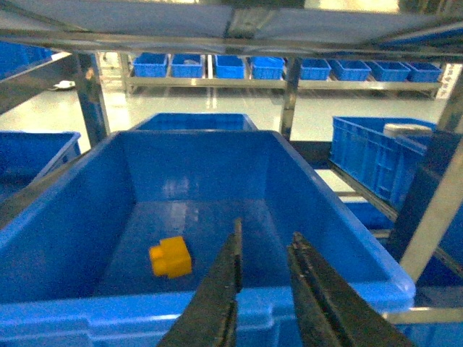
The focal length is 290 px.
> How wide must the gripper open to fit around the yellow block? [centimeters] Reply in plain English.
Around 6.1 centimetres, I'd say.
> What depth does the camera see the yellow block at? [centimeters] Reply in plain English.
About 45.9 centimetres from the camera.
